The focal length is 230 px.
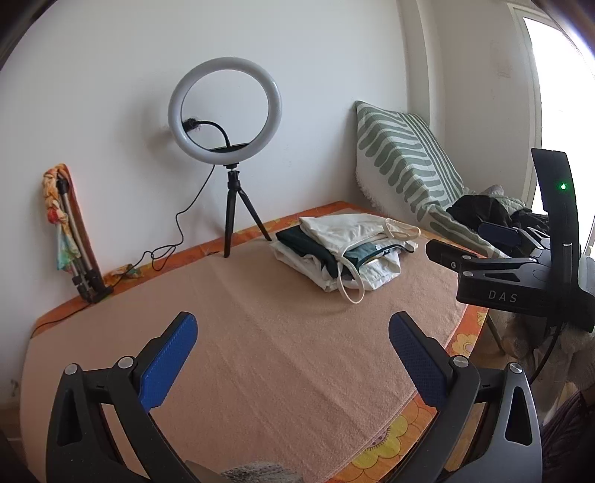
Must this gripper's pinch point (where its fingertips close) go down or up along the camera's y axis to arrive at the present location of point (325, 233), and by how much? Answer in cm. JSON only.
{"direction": "up", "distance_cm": 6.1}

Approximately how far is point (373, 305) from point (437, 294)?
145 millimetres

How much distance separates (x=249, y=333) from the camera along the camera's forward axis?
33.1 cm

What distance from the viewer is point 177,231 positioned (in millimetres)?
557

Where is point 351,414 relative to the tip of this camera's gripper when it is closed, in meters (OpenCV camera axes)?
(0.069, 0.164, 0.078)

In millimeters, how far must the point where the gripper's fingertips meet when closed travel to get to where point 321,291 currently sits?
290

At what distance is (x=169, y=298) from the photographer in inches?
15.83

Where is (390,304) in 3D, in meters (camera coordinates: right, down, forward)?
(0.172, 0.104, 0.370)

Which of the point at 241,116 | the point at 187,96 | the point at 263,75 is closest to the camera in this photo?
the point at 263,75

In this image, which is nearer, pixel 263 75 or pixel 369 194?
pixel 263 75

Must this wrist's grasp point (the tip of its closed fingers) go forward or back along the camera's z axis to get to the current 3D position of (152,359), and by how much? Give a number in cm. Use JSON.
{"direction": "back", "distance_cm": 6.4}

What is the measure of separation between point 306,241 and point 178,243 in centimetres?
35.6

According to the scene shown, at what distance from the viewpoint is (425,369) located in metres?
0.067

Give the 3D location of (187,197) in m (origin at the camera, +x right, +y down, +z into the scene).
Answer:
(-0.277, -0.126, 0.540)

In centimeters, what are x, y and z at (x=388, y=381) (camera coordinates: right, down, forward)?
(12.4, 17.8, 24.2)

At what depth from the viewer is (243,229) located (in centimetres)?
67.9

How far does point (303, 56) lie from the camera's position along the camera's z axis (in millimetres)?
554

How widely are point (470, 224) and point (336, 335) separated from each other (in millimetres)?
616

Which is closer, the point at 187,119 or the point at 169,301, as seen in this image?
the point at 169,301

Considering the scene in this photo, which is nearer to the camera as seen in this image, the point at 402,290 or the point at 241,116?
the point at 402,290

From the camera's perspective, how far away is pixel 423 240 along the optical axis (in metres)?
0.569

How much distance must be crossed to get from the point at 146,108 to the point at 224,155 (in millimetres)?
241

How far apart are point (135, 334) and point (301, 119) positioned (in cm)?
72.6

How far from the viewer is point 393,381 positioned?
241 mm

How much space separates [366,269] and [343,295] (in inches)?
3.71

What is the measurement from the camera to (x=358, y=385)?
0.244 meters

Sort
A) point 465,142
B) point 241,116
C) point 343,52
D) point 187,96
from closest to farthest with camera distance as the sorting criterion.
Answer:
point 187,96
point 241,116
point 343,52
point 465,142
